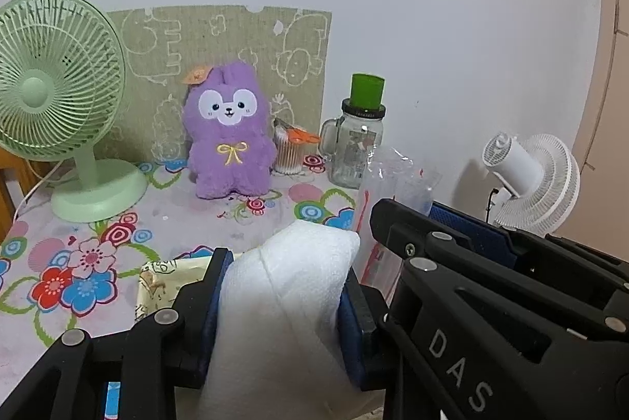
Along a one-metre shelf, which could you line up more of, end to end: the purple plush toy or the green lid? The green lid.
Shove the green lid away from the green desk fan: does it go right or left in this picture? Right.
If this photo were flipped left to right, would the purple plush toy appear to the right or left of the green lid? Right.
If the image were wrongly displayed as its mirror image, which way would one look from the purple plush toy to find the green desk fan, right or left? Right.
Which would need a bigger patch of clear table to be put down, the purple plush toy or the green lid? The purple plush toy.
